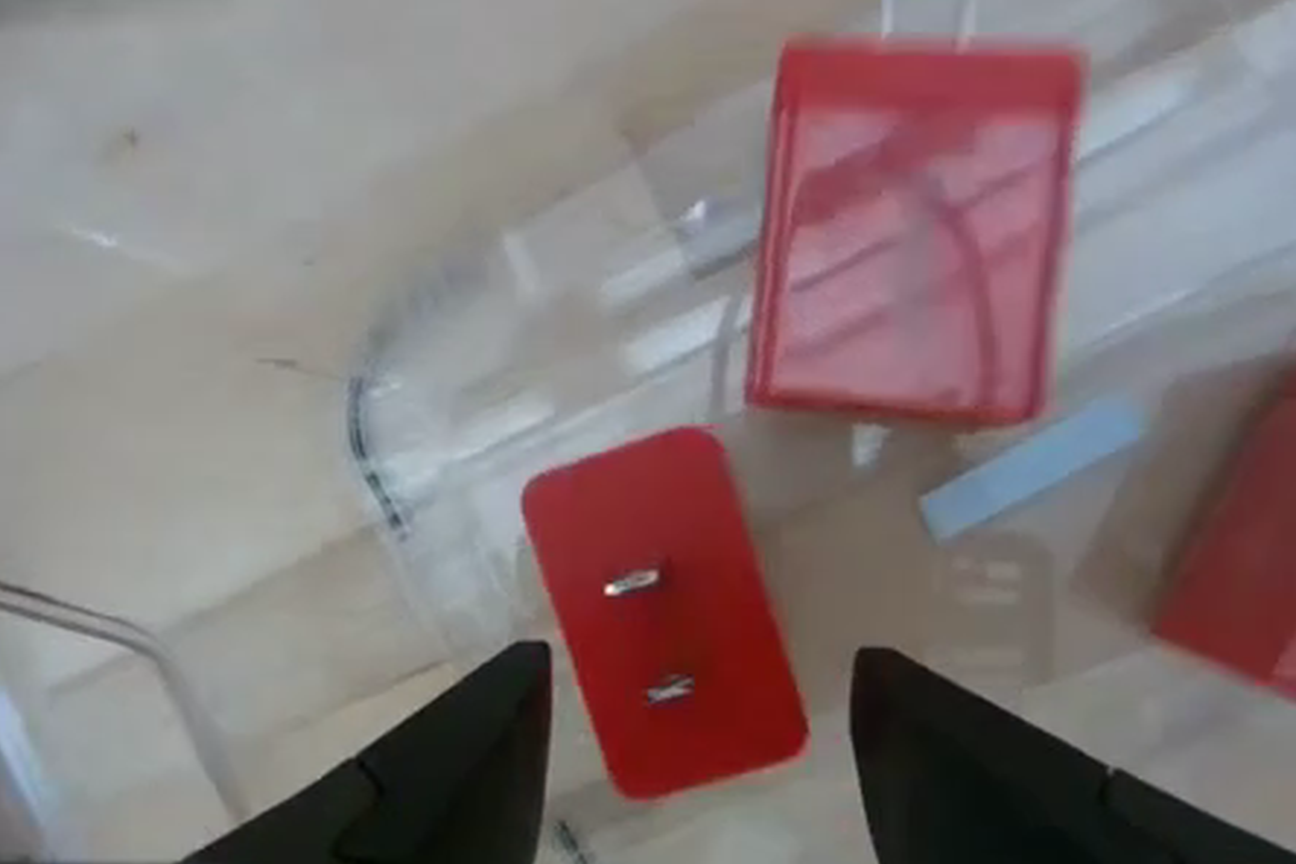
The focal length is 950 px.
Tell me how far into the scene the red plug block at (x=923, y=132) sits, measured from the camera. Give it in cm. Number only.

14.2

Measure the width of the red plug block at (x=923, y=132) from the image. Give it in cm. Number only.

4.4

